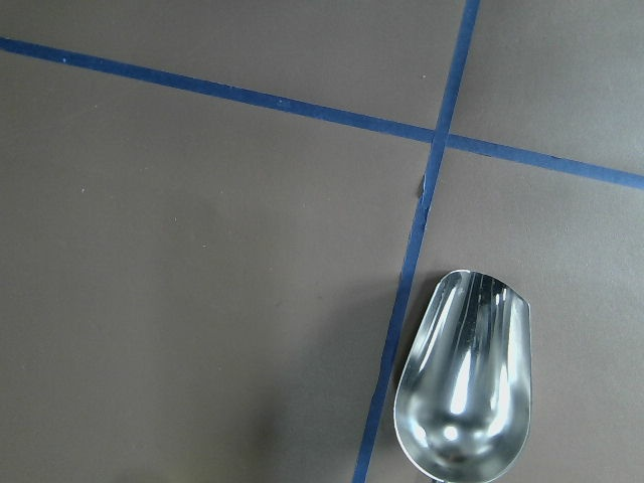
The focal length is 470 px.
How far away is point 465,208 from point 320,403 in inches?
7.51

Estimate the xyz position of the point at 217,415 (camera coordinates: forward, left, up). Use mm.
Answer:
(373, 85, -141)

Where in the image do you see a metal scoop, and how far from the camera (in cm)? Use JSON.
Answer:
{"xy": [465, 377], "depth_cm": 34.4}

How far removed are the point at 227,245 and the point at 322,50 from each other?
0.163 m

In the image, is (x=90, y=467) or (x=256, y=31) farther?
(x=90, y=467)

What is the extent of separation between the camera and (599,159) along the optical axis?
35.3cm

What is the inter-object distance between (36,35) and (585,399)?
20.06 inches

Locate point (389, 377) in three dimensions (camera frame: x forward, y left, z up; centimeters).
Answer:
(36.9, -5.3, -10.9)

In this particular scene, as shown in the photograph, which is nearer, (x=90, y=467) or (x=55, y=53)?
(x=55, y=53)

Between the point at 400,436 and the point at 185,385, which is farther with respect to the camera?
the point at 185,385

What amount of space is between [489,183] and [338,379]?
193mm

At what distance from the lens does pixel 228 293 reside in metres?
0.364

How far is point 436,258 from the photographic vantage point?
1.182ft

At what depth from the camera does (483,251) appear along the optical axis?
360 millimetres

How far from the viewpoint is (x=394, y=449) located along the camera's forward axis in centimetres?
37.5

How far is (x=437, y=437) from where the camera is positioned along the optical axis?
0.345 metres

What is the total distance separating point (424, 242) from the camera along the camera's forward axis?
359 millimetres

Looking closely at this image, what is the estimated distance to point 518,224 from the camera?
1.173ft
